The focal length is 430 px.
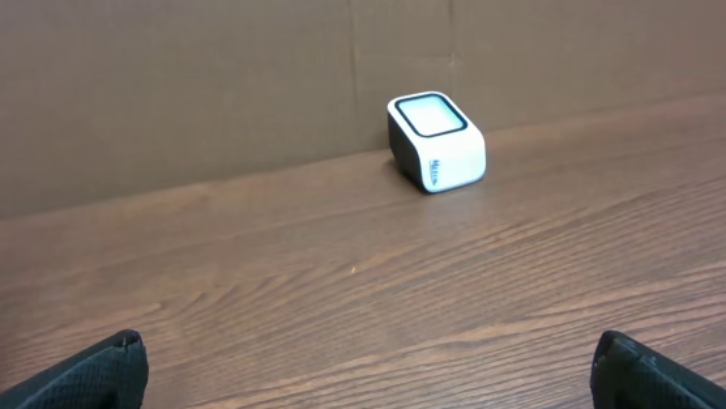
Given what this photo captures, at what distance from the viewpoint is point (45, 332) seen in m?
0.362

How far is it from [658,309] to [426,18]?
0.453m

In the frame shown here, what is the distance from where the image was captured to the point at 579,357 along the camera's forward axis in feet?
0.966

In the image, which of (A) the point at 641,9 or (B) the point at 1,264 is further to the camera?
(A) the point at 641,9

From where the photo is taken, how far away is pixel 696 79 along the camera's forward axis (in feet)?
2.432

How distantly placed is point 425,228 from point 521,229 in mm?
99

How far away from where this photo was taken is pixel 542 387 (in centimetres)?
27.7

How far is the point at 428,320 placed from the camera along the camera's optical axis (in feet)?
1.107

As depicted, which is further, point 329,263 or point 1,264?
point 1,264

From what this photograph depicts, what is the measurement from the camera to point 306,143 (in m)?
0.633

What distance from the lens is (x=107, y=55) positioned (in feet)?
1.722

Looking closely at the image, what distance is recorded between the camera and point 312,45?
57.3 centimetres

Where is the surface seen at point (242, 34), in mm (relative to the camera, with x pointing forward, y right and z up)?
(548, -157, 221)

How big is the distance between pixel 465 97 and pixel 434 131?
0.176 meters

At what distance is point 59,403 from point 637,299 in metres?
0.383

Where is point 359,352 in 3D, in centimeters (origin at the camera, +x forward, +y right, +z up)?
(31.6, -0.3, -11.0)

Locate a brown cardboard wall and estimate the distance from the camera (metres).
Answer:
(204,59), 0.551 metres

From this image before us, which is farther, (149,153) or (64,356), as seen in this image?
(149,153)
